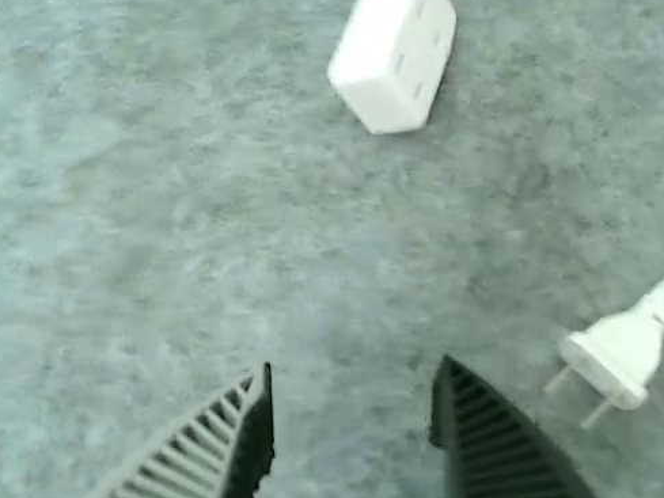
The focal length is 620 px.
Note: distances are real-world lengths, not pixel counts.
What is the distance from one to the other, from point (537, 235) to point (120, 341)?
0.121 meters

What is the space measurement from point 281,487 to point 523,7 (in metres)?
0.165

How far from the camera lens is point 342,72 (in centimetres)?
17.3

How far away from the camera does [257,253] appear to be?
17.7cm

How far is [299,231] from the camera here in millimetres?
179

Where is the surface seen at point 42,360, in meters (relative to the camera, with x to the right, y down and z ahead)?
(-0.079, 0.030, 0.168)

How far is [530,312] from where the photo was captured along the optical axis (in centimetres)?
17.0

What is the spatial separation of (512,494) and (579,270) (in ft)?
0.329

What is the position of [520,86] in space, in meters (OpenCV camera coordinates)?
(0.058, -0.050, 0.194)

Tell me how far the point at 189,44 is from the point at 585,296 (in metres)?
0.145

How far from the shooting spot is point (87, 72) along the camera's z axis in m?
0.201

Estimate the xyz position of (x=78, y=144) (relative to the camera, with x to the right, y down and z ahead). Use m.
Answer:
(-0.078, -0.032, 0.191)

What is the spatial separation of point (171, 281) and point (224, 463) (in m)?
0.091

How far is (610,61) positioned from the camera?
0.644 feet

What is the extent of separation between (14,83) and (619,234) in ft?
0.629

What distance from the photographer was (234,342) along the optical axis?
16.8cm

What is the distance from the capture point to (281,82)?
0.649 feet

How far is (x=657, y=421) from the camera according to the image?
16.0 centimetres
